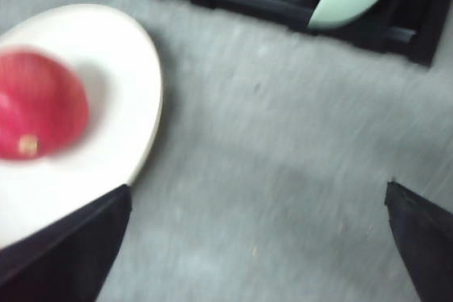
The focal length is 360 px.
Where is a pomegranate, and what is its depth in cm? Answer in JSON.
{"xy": [40, 99], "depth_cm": 23.4}
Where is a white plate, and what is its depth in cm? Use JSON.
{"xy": [97, 40], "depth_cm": 32.5}
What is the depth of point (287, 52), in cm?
27.0
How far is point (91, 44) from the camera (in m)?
0.326
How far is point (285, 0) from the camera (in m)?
0.274
